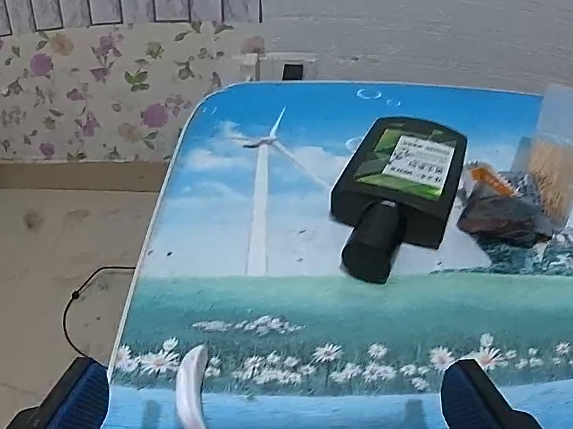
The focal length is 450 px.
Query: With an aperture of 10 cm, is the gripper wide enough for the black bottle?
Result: Yes.
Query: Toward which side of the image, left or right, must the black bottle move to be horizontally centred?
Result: Left.
